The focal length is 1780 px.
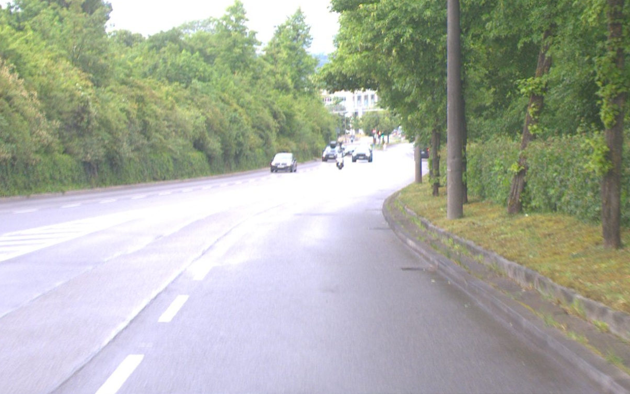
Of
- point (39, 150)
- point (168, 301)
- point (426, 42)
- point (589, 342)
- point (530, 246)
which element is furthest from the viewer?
point (39, 150)

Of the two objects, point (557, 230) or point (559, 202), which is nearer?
point (557, 230)

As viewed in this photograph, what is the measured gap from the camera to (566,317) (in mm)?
15847

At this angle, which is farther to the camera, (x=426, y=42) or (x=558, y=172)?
(x=426, y=42)

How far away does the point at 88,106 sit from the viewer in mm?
74834

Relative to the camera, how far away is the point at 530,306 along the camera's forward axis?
17.5m

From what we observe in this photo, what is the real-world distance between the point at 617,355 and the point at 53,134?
197 ft

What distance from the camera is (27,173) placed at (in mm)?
65512

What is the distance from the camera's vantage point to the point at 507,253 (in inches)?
933

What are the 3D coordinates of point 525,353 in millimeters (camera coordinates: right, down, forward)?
(1740, 1290, 14757)

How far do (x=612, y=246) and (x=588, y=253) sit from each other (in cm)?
34

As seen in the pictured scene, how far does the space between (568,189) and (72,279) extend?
27.8ft

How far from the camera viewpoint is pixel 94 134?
7911 cm

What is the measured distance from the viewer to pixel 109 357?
47.8ft

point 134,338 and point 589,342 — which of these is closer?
point 589,342

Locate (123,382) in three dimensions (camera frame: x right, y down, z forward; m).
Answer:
(-1.37, 1.32, 12.77)

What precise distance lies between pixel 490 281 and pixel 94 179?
56.2m

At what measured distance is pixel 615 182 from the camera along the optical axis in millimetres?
23625

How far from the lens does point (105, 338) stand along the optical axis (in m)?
15.7

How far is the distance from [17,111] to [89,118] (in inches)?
363

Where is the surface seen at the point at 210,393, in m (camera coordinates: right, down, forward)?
(-0.72, 1.34, 12.26)

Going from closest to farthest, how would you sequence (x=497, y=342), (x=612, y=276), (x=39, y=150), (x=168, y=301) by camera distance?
(x=497, y=342), (x=612, y=276), (x=168, y=301), (x=39, y=150)

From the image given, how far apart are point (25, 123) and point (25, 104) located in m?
1.38
